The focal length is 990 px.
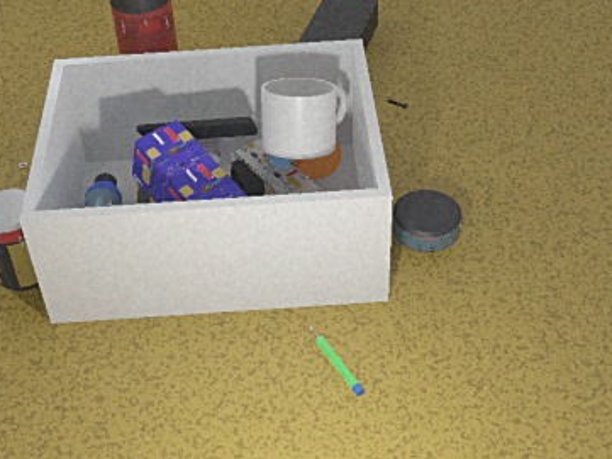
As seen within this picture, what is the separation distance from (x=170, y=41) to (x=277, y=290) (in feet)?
1.524

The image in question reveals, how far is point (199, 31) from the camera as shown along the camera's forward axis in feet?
5.265

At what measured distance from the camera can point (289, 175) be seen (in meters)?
1.286

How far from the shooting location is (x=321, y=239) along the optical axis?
3.615ft

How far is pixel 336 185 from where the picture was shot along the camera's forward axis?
4.343 feet

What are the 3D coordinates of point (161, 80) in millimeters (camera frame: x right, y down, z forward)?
(-189, -195, 1283)

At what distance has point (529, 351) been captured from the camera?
1.124m

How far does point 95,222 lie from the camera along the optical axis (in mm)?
1061

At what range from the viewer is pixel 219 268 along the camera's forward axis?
1124 mm

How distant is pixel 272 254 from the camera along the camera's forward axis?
1.114 m

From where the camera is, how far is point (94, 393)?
1.098 metres

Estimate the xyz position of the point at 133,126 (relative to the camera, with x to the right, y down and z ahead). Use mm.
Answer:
(-235, -141, 1333)

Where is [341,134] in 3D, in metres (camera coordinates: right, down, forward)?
(0.049, -0.132, 1.368)
